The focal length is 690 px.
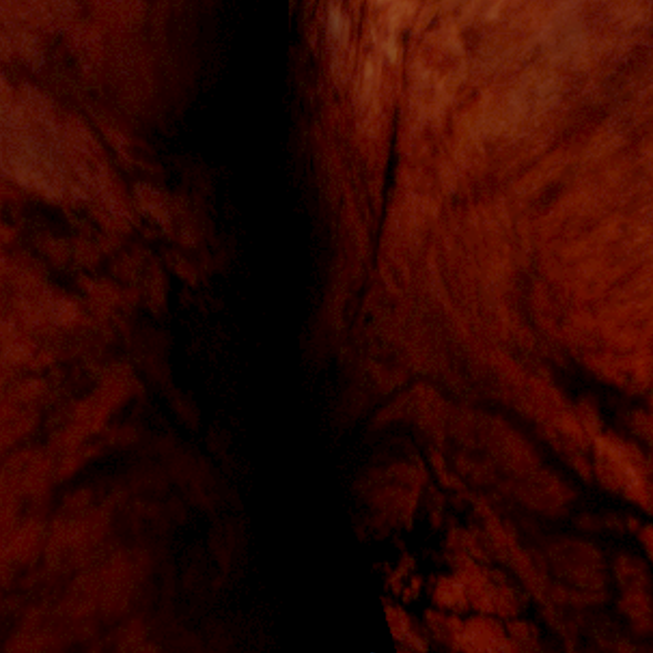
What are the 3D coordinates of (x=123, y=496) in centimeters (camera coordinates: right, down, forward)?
(-117, 99, 383)

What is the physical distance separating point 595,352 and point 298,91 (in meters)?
3.61

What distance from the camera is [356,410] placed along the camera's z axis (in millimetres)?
5320

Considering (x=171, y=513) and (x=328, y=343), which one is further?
(x=328, y=343)

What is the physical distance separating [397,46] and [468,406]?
7.06 ft

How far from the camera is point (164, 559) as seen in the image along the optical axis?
159 inches

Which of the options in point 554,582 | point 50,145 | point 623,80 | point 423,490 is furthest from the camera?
point 423,490

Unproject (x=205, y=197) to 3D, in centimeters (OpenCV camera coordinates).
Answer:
(-90, -93, 514)

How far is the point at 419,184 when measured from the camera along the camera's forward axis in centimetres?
421

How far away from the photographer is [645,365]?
3058 millimetres

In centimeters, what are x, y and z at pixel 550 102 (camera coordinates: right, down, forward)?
(102, -100, 330)

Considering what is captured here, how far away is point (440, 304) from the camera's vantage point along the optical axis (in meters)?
4.38

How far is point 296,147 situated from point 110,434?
10.5 feet

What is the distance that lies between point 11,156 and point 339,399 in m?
3.06

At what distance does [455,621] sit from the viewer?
14.9 ft

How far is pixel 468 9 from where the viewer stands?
363cm

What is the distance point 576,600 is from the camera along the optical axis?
3.87 m

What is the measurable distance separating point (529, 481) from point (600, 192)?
68.5 inches

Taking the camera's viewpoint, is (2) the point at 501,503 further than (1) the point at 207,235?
No

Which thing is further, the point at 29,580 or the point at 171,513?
the point at 171,513

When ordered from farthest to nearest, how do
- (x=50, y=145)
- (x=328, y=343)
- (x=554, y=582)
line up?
(x=328, y=343)
(x=554, y=582)
(x=50, y=145)

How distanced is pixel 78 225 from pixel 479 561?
10.4 ft

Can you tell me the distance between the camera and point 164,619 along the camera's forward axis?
13.2 feet
